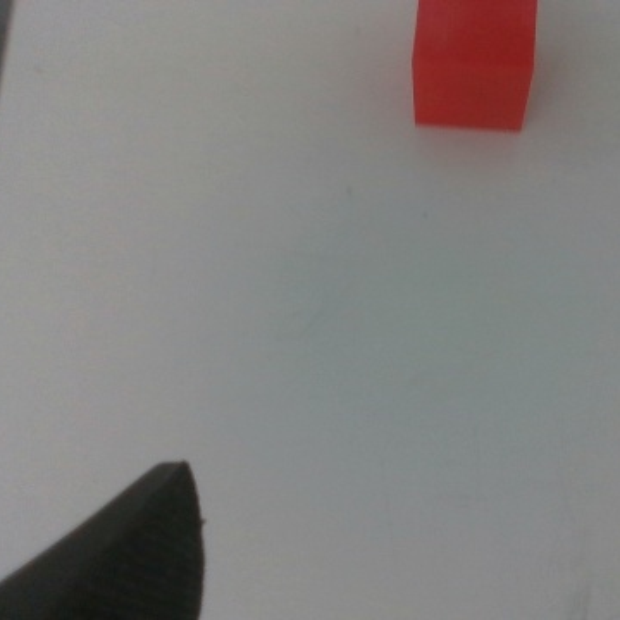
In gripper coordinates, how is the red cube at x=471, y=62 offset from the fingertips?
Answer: Go 1.8 centimeters right, 5.2 centimeters up and 23.9 centimeters forward.
